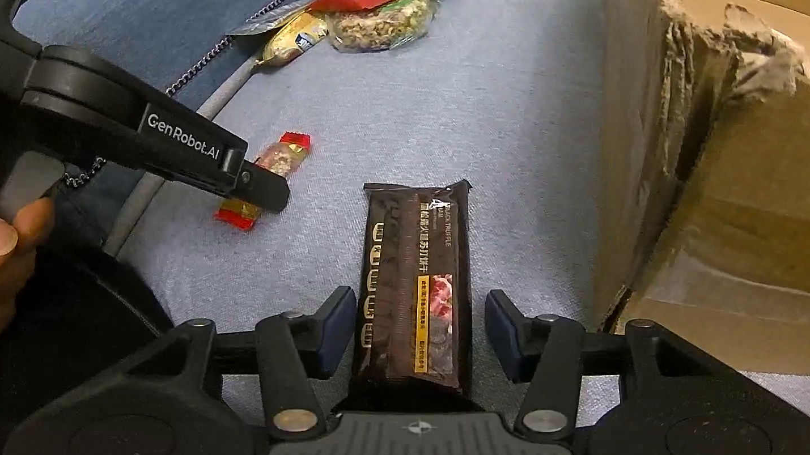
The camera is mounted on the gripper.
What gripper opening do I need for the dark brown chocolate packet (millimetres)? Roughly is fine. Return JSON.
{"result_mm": 37}
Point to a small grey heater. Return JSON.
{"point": null}
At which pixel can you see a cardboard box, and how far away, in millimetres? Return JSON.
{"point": [737, 114], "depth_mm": 60}
